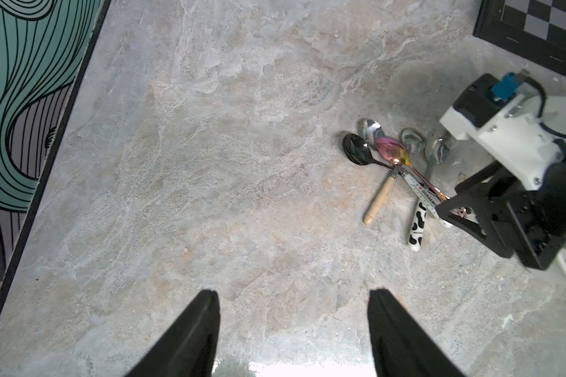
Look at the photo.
Which way is the black spoon from the fingertips, left or right, and how far? A rough figure will do.
=> Right by 88 mm
Along the approach direction, how far must the gripper still advance to reach the black spoon? A rough figure will do.
=> 262 mm
